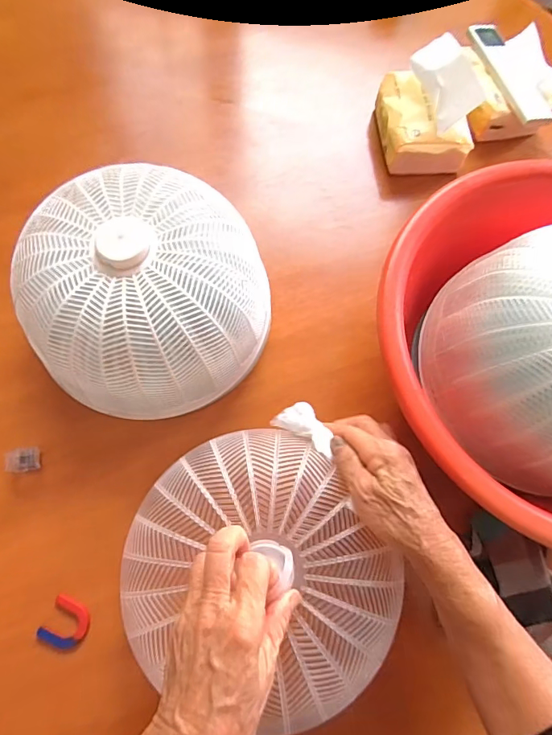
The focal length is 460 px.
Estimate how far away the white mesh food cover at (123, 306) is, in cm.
44.3
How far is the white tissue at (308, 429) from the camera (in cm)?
39.5
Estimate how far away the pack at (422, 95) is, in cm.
56.3
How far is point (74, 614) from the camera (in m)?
0.40
